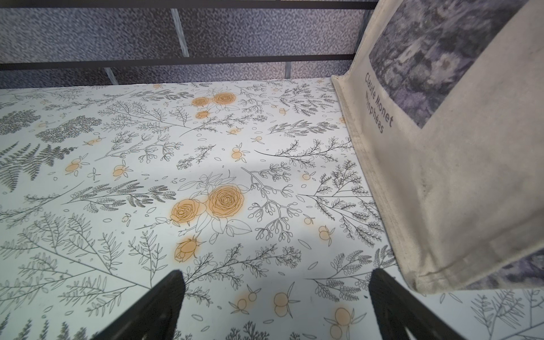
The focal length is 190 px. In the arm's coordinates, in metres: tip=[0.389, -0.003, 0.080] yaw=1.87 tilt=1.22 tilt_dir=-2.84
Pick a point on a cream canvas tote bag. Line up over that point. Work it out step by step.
Cream canvas tote bag: at (441, 191)
Where the gripper would land: (274, 309)
Error right in the picture ≈ 0.134 m
Error up in the picture ≈ 0.068 m
Picture right, in the arm's axes = (cos(yaw), sin(yaw)) = (cos(1.87), sin(1.87)) = (-0.295, 0.956)
Picture up, in the arm's axes = (-sin(yaw), cos(yaw)) = (-0.956, -0.295)
Move = error right · picture right + error up · picture up = 0.134 · (-0.295, 0.956) + 0.068 · (-0.956, -0.295) = (-0.105, 0.108) m
Target = tip + move = (0.389, -0.003) + (-0.105, 0.108) = (0.284, 0.105) m
Length of the move = √((-0.105)² + 0.108²) = 0.151 m
Lined up before moving (within 0.02 m)? 0.151 ≥ 0.02, so no
